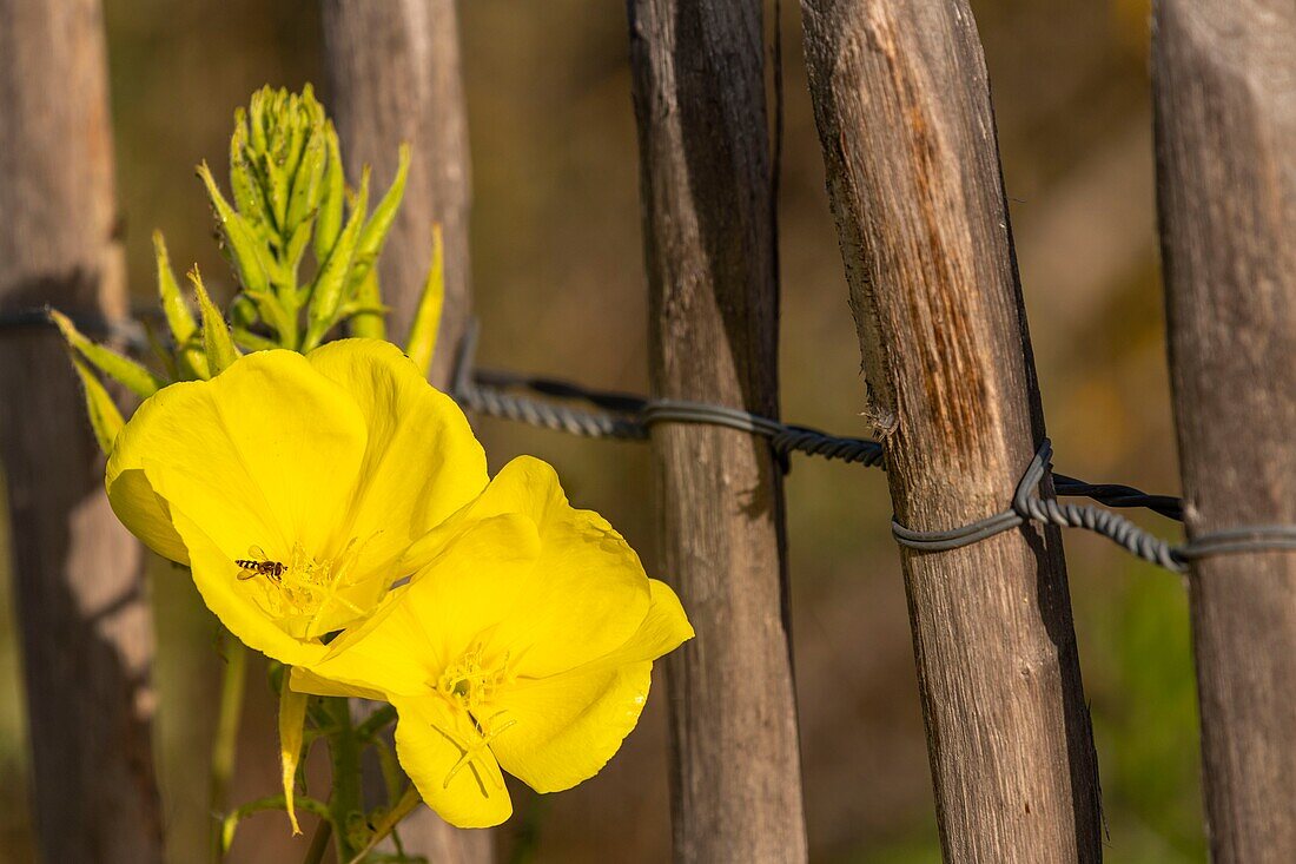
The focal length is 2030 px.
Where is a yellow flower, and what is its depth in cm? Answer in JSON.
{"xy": [508, 647], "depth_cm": 43.0}
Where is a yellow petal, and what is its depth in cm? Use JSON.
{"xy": [243, 456], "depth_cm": 42.4}
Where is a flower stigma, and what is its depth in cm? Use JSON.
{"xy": [477, 707], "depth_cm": 42.3}
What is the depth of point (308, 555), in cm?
42.9
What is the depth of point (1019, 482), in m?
0.43
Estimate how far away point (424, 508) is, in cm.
42.5
